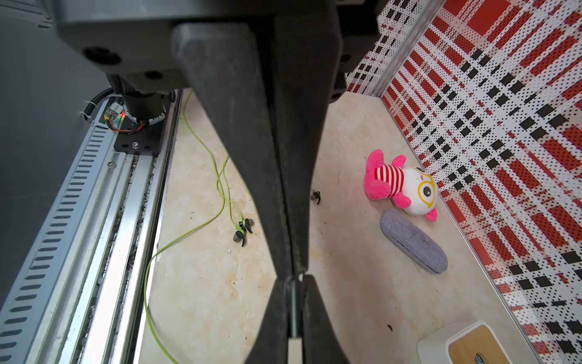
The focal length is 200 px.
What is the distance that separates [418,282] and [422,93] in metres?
0.589

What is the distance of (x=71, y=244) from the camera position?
11.41 inches

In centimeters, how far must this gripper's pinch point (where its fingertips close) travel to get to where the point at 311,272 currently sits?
29.9

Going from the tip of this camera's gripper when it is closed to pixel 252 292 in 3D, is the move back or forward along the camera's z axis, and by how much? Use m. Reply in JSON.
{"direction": "forward", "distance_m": 0.231}

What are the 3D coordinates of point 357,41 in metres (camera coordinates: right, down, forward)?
(0.026, -0.051, 0.081)

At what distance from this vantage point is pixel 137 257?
30.6cm

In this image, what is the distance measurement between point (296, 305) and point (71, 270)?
0.369 meters

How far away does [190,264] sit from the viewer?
1.052 ft

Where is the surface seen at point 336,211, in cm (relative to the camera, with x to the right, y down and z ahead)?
(9.8, 6.8, 46.4)

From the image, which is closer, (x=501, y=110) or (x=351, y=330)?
(x=351, y=330)

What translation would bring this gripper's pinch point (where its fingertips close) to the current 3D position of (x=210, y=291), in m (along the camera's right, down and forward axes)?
(-0.127, 0.109, 0.215)

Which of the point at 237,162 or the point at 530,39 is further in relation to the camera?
the point at 530,39

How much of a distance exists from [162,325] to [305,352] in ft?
1.017

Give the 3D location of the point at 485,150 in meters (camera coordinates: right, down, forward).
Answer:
(0.521, -0.072, 0.552)

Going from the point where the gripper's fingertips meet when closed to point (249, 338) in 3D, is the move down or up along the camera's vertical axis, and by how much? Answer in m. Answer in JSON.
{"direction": "down", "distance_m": 0.164}

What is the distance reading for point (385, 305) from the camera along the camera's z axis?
382mm

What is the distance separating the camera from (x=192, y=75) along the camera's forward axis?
54 mm

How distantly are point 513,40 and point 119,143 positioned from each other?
0.907m

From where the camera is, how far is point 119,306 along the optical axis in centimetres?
27.3

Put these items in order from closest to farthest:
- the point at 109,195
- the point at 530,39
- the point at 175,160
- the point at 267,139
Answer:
the point at 267,139 → the point at 109,195 → the point at 175,160 → the point at 530,39

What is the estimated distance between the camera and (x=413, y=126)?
0.749 metres

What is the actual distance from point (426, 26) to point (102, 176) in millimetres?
977

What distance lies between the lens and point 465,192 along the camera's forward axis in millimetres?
598

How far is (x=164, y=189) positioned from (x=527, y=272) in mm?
820

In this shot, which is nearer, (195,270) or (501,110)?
(195,270)

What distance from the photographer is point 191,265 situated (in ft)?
1.051

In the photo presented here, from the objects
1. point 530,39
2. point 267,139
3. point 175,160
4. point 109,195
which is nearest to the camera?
point 267,139
